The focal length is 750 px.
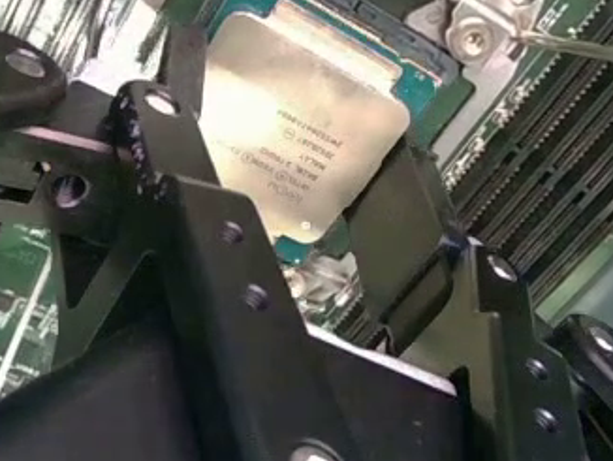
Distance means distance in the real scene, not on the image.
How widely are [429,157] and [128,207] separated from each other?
7.1 cm

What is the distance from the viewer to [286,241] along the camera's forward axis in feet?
0.537

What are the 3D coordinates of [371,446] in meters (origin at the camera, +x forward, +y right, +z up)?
(0.080, 0.006, -0.022)

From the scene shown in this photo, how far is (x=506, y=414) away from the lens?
87 millimetres

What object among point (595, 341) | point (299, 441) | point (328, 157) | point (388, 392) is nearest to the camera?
point (299, 441)

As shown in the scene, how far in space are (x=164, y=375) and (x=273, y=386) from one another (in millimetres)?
12

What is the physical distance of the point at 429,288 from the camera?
12.6 centimetres

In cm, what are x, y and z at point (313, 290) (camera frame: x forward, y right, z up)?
(18.4, 0.1, -1.4)

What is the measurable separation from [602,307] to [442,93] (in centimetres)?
7.1

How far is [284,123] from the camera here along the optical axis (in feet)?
0.473

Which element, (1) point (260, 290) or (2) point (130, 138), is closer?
(1) point (260, 290)

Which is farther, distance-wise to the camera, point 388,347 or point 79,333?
point 388,347

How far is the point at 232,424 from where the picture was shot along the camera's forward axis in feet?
0.212

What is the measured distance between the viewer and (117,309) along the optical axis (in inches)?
3.64

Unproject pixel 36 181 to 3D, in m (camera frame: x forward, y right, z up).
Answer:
(0.101, -0.038, 0.007)

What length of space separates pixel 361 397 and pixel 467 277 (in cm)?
4.1

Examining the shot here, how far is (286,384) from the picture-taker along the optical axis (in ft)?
0.230

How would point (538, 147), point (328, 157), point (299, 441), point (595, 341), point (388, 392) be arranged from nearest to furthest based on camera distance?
1. point (299, 441)
2. point (388, 392)
3. point (595, 341)
4. point (328, 157)
5. point (538, 147)

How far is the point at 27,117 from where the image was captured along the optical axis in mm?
96

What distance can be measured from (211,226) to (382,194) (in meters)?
0.070

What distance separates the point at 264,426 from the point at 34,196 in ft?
0.176

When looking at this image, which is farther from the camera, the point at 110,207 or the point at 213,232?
the point at 110,207

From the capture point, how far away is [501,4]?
15.0cm
